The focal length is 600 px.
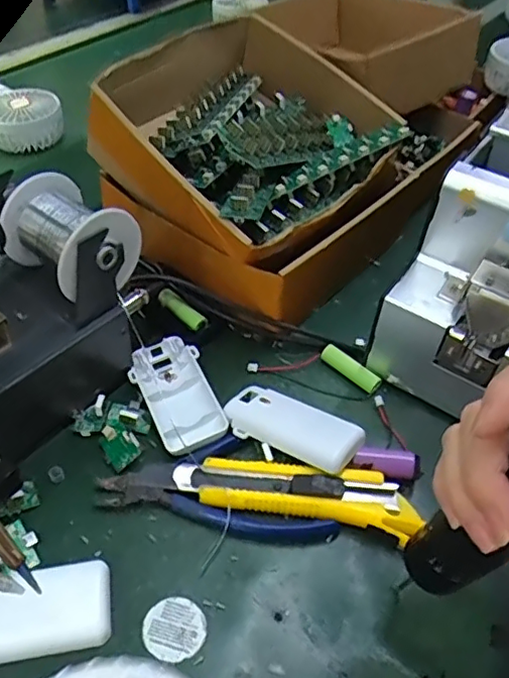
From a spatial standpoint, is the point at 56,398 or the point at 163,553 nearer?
the point at 163,553

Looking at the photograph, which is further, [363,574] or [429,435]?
[429,435]

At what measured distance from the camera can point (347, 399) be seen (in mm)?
440

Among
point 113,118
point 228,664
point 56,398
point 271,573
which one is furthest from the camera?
point 113,118

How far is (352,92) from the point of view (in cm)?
52.5

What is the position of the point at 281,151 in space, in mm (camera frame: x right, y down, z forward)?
(21, -148, 472)

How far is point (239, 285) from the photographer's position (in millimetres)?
458

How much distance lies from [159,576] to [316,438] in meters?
0.128

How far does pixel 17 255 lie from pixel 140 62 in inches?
8.76

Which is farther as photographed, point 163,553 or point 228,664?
point 163,553

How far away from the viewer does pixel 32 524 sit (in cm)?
36.1

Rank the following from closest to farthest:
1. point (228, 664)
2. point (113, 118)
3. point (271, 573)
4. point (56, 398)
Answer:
point (228, 664) < point (271, 573) < point (56, 398) < point (113, 118)

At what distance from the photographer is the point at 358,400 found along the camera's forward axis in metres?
0.440

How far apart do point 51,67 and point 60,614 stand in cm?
78.8

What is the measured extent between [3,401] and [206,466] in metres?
0.132

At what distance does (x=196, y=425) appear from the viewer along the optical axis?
0.404 metres

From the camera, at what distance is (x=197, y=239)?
459 mm

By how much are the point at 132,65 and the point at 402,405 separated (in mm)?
355

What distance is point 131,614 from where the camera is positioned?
328 mm

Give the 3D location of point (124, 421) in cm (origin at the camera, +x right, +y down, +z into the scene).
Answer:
(-8.8, 5.6, 40.2)

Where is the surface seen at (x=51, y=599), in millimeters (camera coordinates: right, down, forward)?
(-111, 142, 322)

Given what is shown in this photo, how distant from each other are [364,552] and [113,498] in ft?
0.517

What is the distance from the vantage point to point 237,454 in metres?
0.397
